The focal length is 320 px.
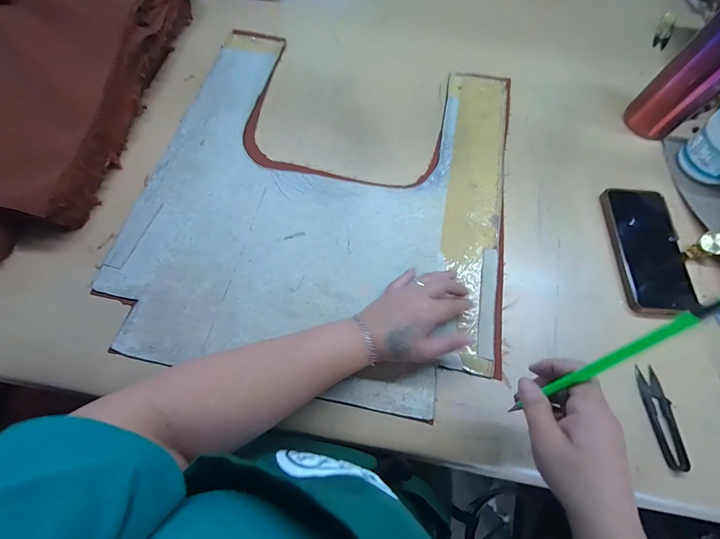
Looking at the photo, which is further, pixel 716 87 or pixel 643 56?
pixel 643 56

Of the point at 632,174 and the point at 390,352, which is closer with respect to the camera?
the point at 390,352

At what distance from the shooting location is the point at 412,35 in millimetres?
541

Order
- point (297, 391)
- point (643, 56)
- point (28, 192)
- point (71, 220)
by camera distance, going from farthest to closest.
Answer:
1. point (643, 56)
2. point (71, 220)
3. point (28, 192)
4. point (297, 391)

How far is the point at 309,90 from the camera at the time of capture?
1.593 ft

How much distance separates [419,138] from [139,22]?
0.43 meters

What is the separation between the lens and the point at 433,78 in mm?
512

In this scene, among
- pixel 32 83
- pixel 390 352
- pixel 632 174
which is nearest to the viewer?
pixel 390 352

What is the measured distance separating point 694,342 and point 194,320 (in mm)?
556

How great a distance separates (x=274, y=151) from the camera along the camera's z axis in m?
0.46

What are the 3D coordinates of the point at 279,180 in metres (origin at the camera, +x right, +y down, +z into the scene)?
(-0.108, -0.119, 0.432)

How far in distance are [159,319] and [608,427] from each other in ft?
1.36

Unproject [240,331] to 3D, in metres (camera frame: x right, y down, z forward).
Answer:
(-0.131, 0.067, 0.352)

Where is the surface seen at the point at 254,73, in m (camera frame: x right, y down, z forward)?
(-0.165, -0.306, 0.503)

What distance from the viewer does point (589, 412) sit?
0.22 metres

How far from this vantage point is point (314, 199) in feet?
1.38

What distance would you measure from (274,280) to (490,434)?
0.28 metres

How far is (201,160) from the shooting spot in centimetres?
43.5

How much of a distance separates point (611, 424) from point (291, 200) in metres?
0.38

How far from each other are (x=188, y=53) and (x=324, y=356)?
554 millimetres

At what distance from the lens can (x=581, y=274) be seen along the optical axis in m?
0.39

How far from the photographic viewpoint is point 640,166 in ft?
1.50

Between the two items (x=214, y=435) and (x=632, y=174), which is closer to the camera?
(x=214, y=435)
